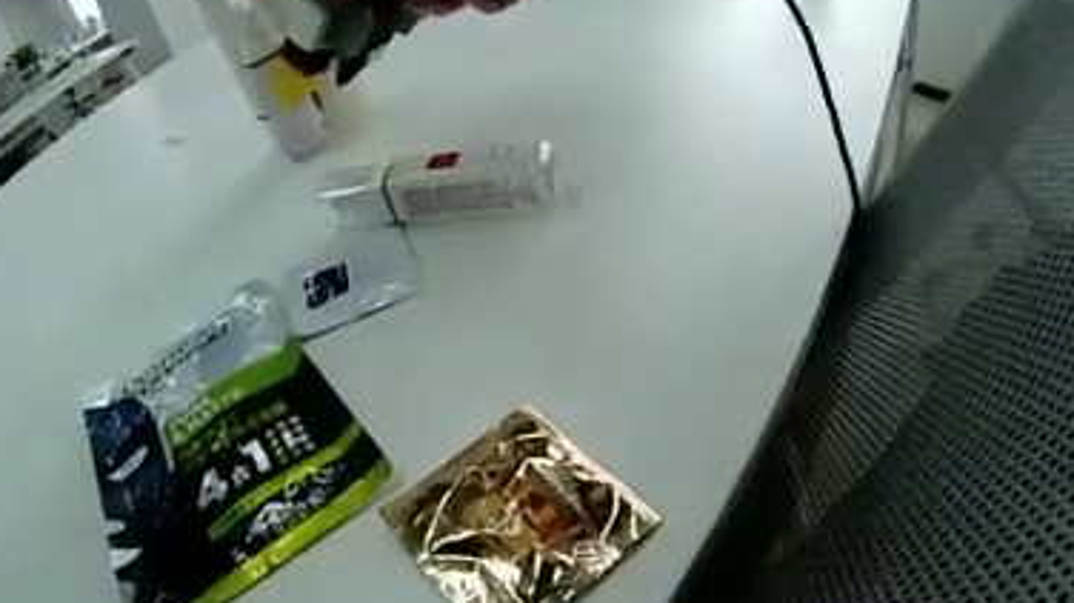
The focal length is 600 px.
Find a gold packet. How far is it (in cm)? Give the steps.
Position in the image: (518, 524)
Edges: (439, 587), (591, 461)
Size in pixels = √((591 - 439)² + (587 - 461)²) = 197 px
True size ≈ 6.0 cm
Distance = focal length × true size / size in pixels = 600 × 6.0 / 197 = 18.3 cm
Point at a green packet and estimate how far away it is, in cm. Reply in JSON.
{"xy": [232, 458], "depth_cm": 21.9}
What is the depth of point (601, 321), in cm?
22.3
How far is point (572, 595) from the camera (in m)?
0.158
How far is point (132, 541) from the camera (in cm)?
20.5
